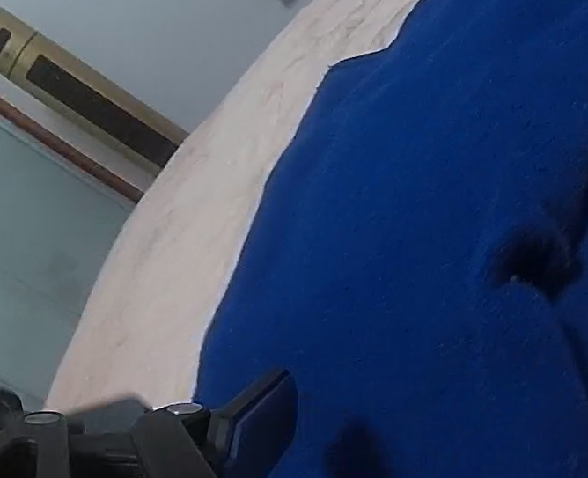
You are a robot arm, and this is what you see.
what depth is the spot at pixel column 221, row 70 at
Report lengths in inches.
roughly 66.0 in
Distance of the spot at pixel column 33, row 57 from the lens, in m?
roughly 1.413 m
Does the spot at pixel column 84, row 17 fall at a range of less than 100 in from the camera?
yes
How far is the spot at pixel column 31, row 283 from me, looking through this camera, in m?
roughly 1.480 m
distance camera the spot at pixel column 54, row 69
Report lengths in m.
roughly 1.432 m
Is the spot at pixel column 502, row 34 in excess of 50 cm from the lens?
no
